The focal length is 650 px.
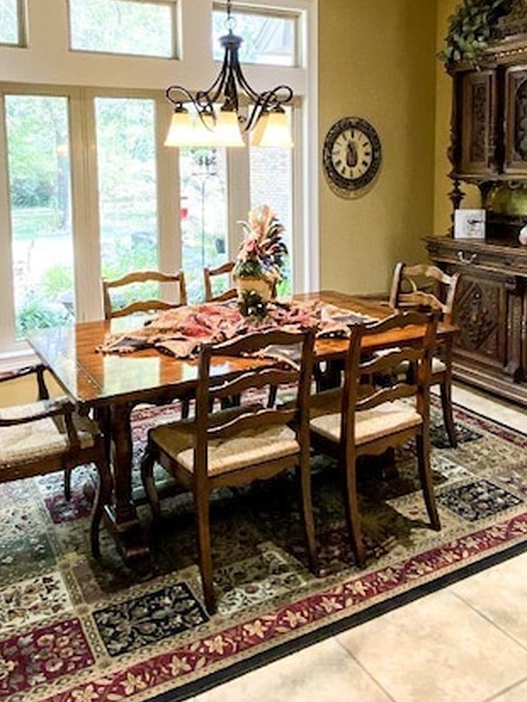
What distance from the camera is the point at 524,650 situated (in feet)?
7.87

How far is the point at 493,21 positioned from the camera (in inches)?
161

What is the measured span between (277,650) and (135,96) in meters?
3.15

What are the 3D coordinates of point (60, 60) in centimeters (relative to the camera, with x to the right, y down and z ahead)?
(-123, -176, 363)

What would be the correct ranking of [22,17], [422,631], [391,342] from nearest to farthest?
[422,631]
[391,342]
[22,17]

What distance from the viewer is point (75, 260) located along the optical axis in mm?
4029

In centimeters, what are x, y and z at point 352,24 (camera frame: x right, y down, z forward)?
(69, -249, 456)

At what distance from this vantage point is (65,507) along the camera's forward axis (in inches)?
129

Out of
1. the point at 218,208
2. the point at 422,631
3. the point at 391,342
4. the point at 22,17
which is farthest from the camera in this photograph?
the point at 218,208

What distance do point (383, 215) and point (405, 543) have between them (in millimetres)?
2852

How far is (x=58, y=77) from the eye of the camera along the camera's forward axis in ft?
12.0

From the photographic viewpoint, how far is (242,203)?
4.51 m

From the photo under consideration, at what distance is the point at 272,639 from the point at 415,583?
62 cm

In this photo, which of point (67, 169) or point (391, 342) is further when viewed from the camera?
point (67, 169)

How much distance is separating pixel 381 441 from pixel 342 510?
503 millimetres

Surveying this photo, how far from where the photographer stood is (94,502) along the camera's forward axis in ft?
10.1

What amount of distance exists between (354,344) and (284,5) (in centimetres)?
295

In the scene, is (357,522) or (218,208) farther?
(218,208)

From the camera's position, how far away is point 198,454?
95.5 inches

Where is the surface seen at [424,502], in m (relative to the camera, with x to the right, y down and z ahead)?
(0.75, 0.66, 3.27)

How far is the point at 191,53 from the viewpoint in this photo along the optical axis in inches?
158

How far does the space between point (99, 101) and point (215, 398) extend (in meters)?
2.37

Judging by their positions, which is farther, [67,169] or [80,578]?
[67,169]
